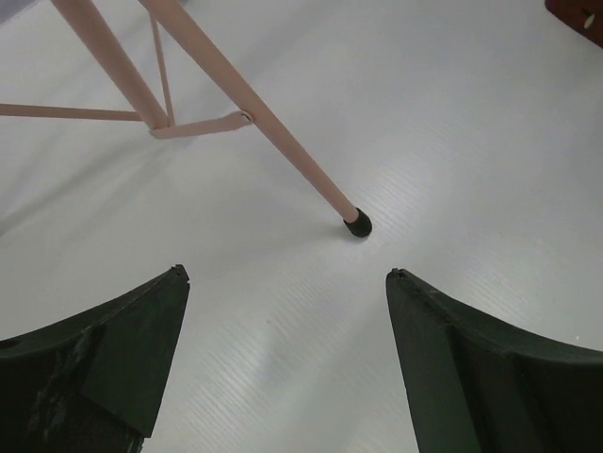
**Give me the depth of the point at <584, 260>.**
I'd estimate 31.9 centimetres.

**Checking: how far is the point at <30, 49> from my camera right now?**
About 40.0 centimetres from the camera.

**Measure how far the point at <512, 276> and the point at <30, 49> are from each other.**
Best guess: 54.1 centimetres.

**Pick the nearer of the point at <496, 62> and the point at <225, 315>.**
The point at <225, 315> is the nearer one.

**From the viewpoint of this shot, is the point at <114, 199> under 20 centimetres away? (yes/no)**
No.

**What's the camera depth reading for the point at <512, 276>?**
About 31.6 centimetres from the camera.

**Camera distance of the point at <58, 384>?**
7.0 centimetres, roughly.

